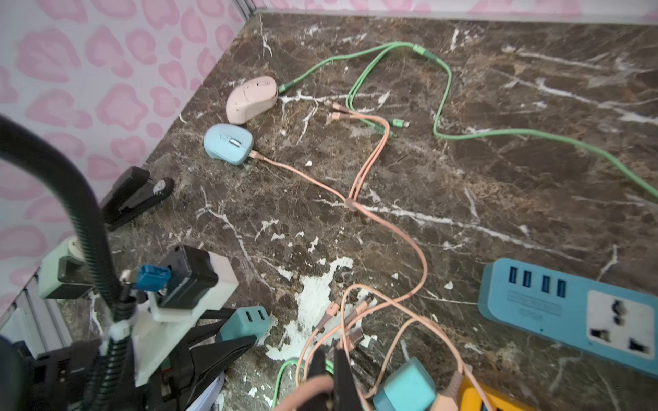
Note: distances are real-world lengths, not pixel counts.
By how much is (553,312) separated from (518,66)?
0.901 feet

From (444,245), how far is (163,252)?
0.416m

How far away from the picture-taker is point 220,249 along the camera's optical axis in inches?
13.48

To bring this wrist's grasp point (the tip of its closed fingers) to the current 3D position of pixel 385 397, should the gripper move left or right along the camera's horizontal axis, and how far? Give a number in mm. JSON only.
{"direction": "right", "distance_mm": 48}

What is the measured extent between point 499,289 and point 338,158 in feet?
0.748

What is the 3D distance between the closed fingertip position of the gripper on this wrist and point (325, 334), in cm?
17.7

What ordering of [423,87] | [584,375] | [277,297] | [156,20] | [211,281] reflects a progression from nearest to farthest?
[211,281] < [584,375] < [277,297] < [423,87] < [156,20]

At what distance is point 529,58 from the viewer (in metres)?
0.289

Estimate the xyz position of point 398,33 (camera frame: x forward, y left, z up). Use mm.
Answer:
(379, -119, 265)

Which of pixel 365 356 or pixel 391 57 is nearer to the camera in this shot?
pixel 365 356

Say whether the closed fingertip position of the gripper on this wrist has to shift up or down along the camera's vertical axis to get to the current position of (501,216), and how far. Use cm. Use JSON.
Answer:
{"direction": "up", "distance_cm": 4.0}

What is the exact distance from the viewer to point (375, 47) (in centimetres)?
38.6

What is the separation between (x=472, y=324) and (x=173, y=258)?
261mm

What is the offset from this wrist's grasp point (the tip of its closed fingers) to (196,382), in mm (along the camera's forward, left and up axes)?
(89, 105, -81)

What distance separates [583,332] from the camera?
170 millimetres

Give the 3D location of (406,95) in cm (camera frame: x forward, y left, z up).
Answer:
(33.0, -11.5, 14.8)

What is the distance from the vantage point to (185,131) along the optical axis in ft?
1.576

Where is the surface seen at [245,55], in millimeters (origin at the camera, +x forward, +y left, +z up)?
(507, 179, 309)

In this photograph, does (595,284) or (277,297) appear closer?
(595,284)

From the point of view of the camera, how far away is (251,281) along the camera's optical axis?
30.8 centimetres

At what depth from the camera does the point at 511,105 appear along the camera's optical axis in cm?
27.6

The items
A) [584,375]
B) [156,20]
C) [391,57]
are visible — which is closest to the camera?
[584,375]

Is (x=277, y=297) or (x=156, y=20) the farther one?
(x=156, y=20)

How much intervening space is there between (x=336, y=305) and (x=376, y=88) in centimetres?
29.6

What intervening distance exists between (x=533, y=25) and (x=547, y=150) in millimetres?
181

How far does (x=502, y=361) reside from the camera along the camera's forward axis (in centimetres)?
20.2

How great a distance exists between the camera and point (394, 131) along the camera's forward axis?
31.6 cm
